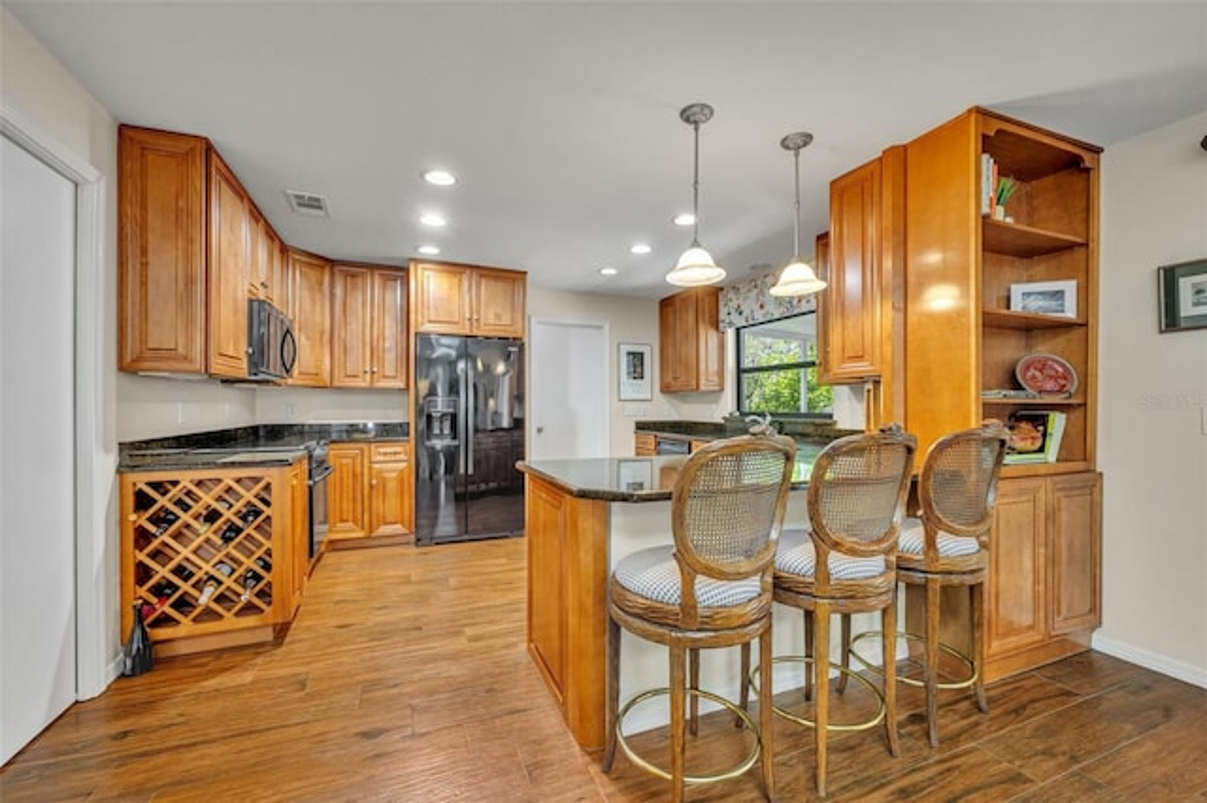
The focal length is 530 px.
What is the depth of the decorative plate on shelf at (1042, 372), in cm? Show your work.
Edges: (1014, 374), (1078, 374)
True size ≈ 30.5 cm
Size in pixels = 1078 - 1014 = 64 px
Distance from the camera = focal length · true size / size in pixels = 530 · 30.5 / 64 = 252.6 cm
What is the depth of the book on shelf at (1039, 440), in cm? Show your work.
Edges: (1007, 425), (1066, 425)
True size ≈ 27.4 cm
Size in pixels = 1066 - 1007 = 59 px
Distance from the camera = focal length · true size / size in pixels = 530 · 27.4 / 59 = 246.1 cm
